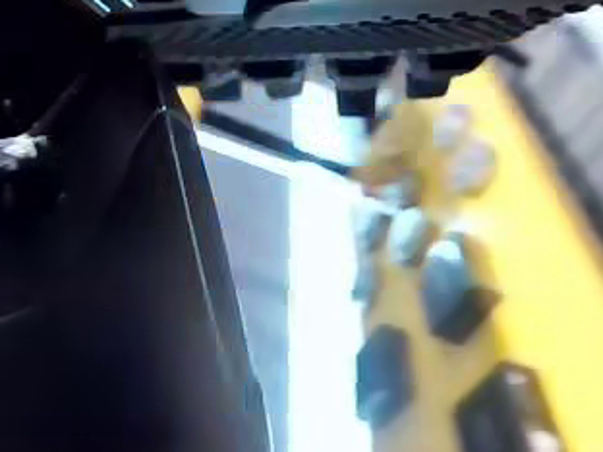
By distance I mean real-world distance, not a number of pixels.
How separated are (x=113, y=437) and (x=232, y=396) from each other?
0.025 m

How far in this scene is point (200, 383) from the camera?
4.02 inches

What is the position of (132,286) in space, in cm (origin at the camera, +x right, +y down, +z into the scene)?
(-2.6, 0.9, 8.9)

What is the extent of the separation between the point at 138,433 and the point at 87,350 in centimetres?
1.6

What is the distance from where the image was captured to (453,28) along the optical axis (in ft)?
0.227

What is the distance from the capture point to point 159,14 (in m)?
0.062

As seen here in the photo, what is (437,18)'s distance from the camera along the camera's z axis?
6.5 cm

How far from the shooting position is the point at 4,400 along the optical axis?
7.3 cm

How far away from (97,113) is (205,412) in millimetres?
59

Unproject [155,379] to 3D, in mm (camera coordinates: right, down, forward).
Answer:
(-24, 25, 99)

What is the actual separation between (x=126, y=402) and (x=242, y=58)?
0.051m

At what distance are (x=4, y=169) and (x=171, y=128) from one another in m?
0.026

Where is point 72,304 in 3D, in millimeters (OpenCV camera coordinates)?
(-29, 10, 74)

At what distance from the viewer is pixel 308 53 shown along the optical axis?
0.076m

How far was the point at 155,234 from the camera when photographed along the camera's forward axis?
0.083 meters

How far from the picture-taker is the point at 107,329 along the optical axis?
0.272ft

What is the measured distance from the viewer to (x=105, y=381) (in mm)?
77
